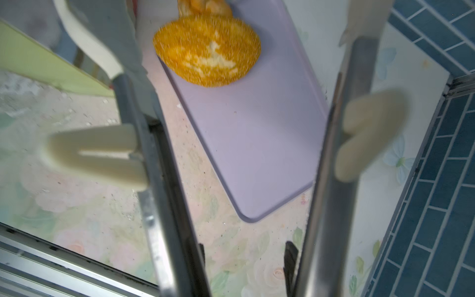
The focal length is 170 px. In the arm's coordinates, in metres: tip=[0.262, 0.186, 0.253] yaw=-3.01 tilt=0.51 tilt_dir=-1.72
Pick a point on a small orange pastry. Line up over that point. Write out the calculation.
Small orange pastry: pixel (208, 46)
Where the gripper would land: (221, 185)
Error right in the image ≈ -0.023 m
Error up in the image ≈ 0.207 m
Image right, in the arm's axes = (cos(yaw), sin(yaw)) = (cos(-3.01), sin(-3.01)) = (-0.991, -0.131)
Image up, in the arm's axes = (-sin(yaw), cos(yaw)) = (0.131, -0.991)
Move = error right × image right + error up × image up = -0.023 × (-0.991, -0.131) + 0.207 × (0.131, -0.991) = (0.050, -0.202) m
Target = tip + move = (0.262, 0.186) + (0.050, -0.202) = (0.312, -0.016) m
Distance to move = √(0.050² + (-0.202)²) = 0.208 m
Lined up before the move (within 0.02 m)? 0.208 ≥ 0.02, so no
